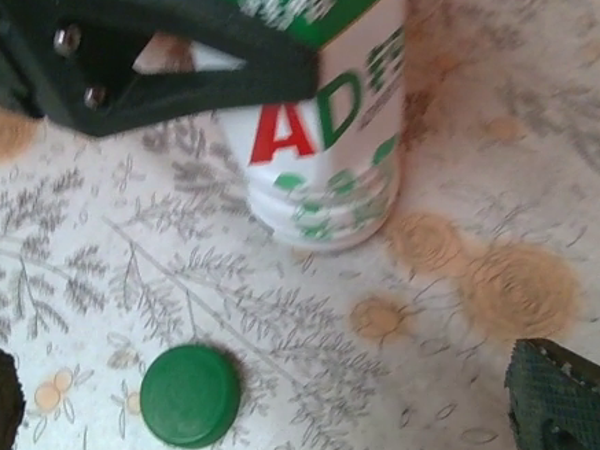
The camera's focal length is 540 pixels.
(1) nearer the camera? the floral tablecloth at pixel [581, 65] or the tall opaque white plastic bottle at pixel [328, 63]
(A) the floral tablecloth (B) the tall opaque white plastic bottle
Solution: B
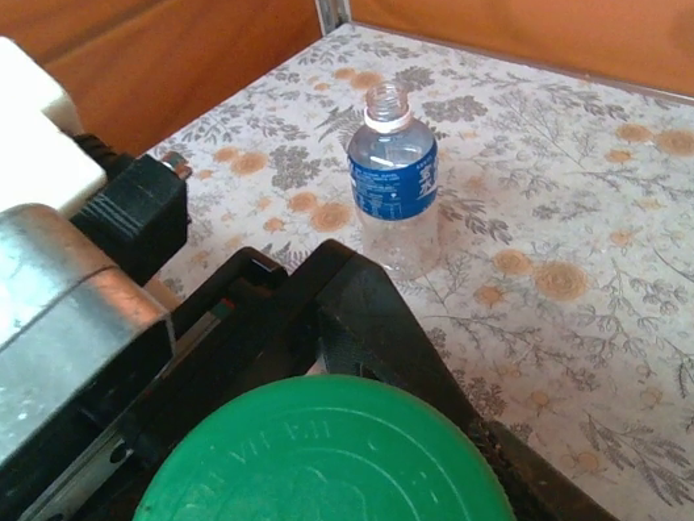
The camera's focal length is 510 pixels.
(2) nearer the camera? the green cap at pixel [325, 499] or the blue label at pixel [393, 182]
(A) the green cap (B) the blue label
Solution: A
